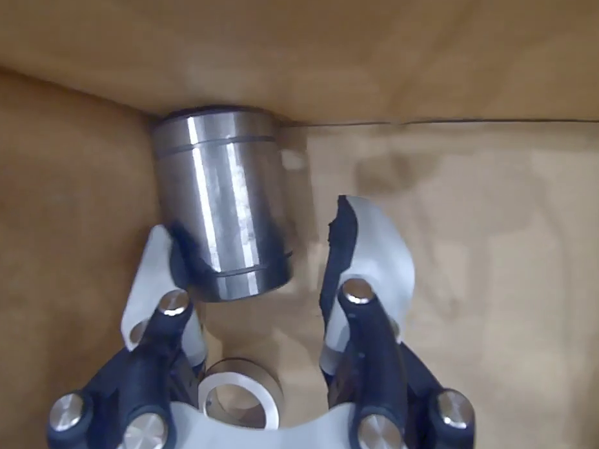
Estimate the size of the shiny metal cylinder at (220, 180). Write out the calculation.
True span ≈ 6.7 cm
Edges: (211, 107), (235, 300)
Span in pixels = √((235 − 211)² + (300 − 107)²) = 194 px
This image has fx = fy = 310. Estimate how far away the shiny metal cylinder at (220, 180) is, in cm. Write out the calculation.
Depth = focal length × true span ÷ span in pixels = 310 × 6.7 ÷ 194 = 10.7 cm
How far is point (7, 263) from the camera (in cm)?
7.0
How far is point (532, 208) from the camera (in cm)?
11.8
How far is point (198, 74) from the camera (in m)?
0.080
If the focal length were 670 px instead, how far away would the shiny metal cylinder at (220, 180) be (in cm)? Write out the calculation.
Depth = focal length × true span ÷ span in pixels = 670 × 6.7 ÷ 194 = 23.1 cm
